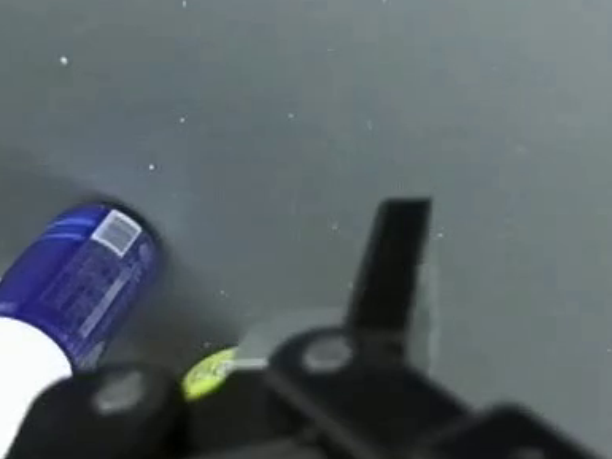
How much distance separates the camera from the spot at pixel (72, 421) in centimetres? Write numbers in words.
=> Eleven centimetres.
The spot at pixel (406, 372): less than 26 centimetres from camera? Answer yes or no.
=> Yes.
Depth of the spot at pixel (544, 173) from the viewer in centimetres? Write numbers in words.
=> Fifty-one centimetres.
Give me the range from the camera to the spot at pixel (123, 308). Report lengths in centimetres. Write numbers in words.
=> Fifty-three centimetres.
Depth of the spot at pixel (147, 181) from the viewer in centimetres? Write numbers in words.
=> Fifty-five centimetres.
Depth reading at the spot at pixel (406, 154) in centimetres? Write numbers in words.
=> Fifty-two centimetres.
